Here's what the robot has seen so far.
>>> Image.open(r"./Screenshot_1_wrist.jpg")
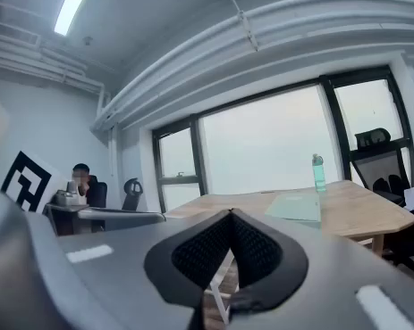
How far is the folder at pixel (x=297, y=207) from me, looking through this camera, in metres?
~0.53 m
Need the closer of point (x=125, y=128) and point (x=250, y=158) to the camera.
point (x=250, y=158)
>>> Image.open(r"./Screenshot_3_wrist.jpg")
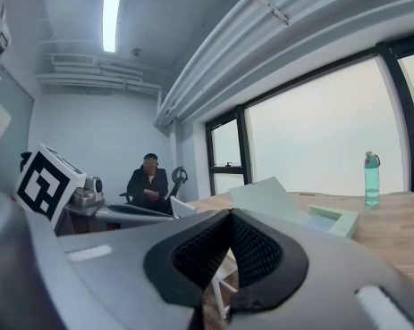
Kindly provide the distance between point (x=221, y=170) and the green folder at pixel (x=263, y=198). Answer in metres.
~1.59 m
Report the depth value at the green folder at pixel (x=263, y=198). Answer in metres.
~0.62 m
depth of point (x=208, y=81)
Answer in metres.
~1.36 m
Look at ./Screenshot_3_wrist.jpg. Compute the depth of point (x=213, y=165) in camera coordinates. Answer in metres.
~2.41 m
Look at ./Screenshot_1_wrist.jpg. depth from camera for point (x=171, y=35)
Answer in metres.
~1.48 m
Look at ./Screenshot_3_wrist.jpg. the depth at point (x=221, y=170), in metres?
~2.21 m
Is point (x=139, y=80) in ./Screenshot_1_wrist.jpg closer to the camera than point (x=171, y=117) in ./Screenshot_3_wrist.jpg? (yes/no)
yes
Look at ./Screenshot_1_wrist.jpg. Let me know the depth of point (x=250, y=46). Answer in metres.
~0.80 m
